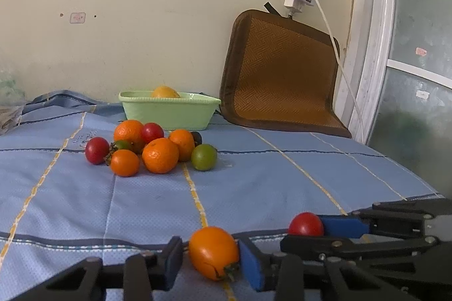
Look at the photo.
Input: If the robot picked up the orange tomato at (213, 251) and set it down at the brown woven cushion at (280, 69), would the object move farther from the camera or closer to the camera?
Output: farther
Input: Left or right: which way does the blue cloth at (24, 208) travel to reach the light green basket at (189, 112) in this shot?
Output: right
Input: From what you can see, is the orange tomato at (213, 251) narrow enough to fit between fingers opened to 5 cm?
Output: yes
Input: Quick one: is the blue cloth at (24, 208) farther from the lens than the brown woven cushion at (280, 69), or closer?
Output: closer
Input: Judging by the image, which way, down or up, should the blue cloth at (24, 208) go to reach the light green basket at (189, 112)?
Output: up
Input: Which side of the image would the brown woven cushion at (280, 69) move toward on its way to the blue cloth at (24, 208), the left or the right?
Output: left
